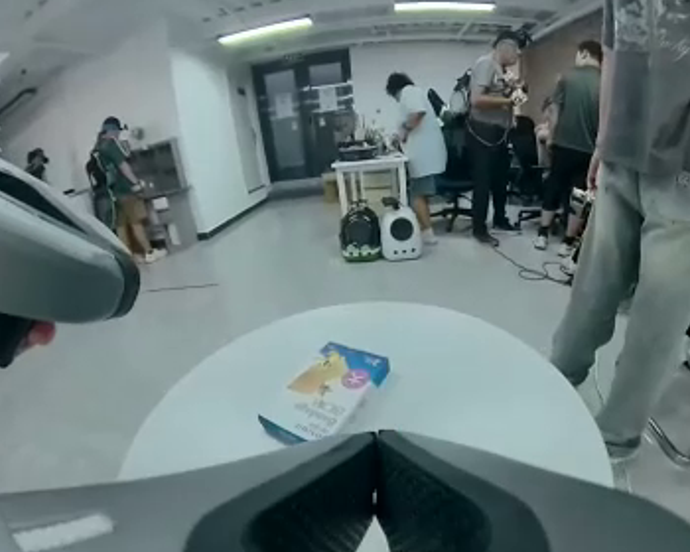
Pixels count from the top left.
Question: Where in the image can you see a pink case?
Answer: This image doesn't seem to have a pink case in it.

Question: Camera-wise, point (284, 249) or the box at (328, 387), which is closer?
Answer: The box at (328, 387).

Question: Tell me the distance between point (160, 107) and point (245, 109).
Answer: 1.84 metres.

Question: Find the depth of point (409, 298).
Answer: 1.82 metres.

